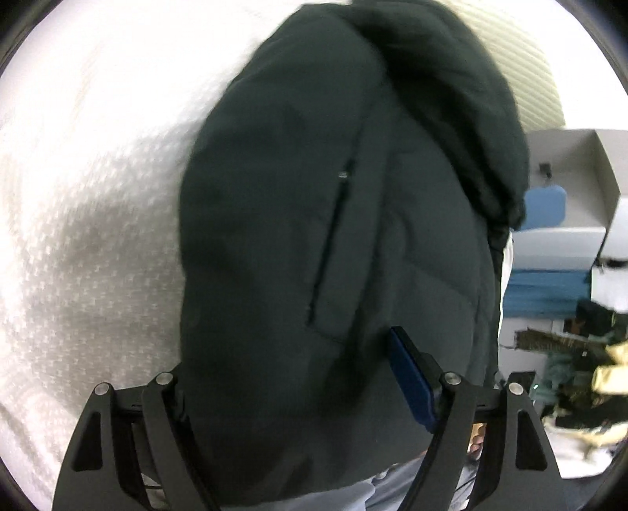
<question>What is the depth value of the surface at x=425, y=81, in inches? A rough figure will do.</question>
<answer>6 inches, roughly.</answer>
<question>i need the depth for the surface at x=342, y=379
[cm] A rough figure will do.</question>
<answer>Depth: 10 centimeters.</answer>
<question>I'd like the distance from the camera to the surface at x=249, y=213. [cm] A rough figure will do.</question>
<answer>Its depth is about 9 centimeters.</answer>
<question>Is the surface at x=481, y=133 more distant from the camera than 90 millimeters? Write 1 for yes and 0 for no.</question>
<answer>1</answer>
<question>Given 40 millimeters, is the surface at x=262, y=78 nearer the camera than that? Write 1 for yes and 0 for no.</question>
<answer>0</answer>
